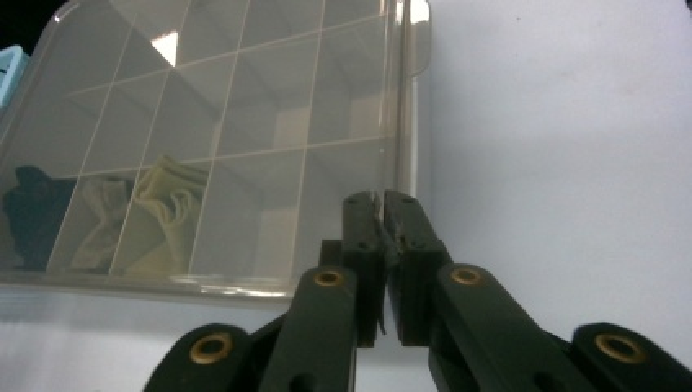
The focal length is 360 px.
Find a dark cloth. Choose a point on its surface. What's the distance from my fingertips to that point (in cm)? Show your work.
Where the fingertips would meet: at (373, 216), depth ≈ 11.2 cm
Dark cloth: at (26, 206), depth ≈ 25.1 cm
Ahead = object depth - fingertip depth = 25.1 - 11.2 = 13.9 cm
Right of the fingertips ≈ -23.6 cm
Down from the fingertips ≈ 0.1 cm
Total distance = sqrt(ahead^2 + right^2 + down^2) = sqrt(13.9^2 + (-23.6)^2 + 0.1^2) = 27.4 cm
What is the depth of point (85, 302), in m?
0.292
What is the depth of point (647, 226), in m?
0.169
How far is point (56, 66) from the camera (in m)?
0.295
